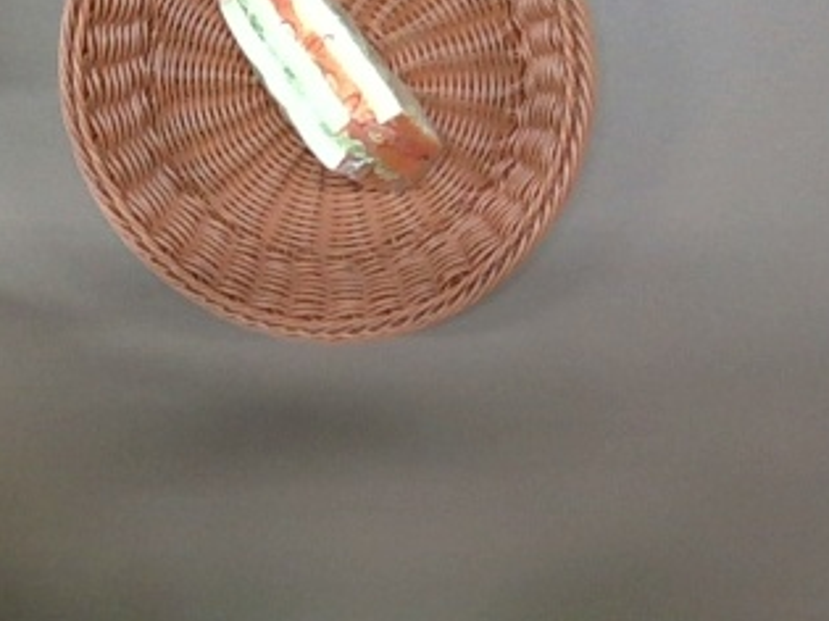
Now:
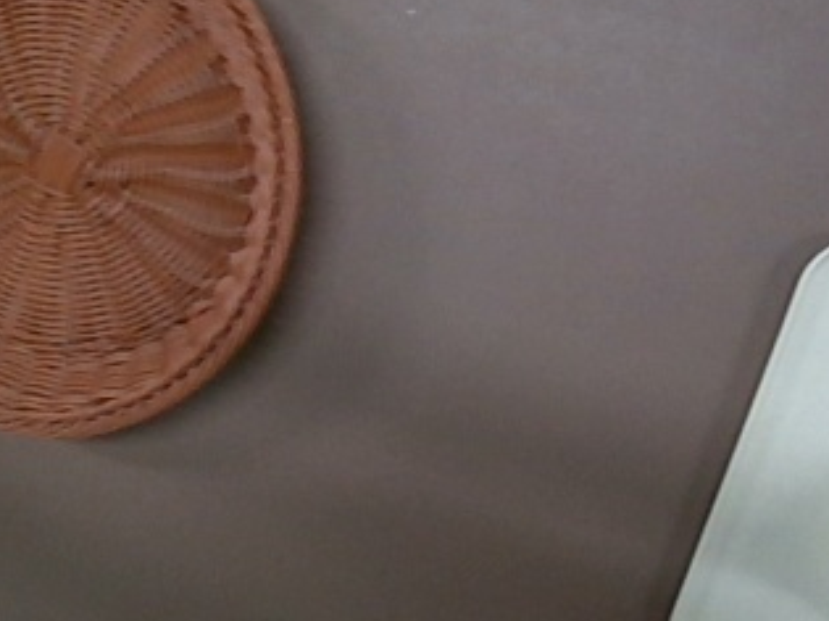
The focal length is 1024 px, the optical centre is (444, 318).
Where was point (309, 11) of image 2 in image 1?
out of view
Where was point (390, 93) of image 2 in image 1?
out of view
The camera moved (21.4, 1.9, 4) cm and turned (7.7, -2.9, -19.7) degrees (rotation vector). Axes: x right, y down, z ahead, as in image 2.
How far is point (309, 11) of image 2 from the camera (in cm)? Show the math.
Match in image 1: out of view, so can't triangulate
Depth ≈ 55.8 cm
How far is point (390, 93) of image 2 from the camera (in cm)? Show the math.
Match in image 1: out of view, so can't triangulate
Depth ≈ 55.9 cm
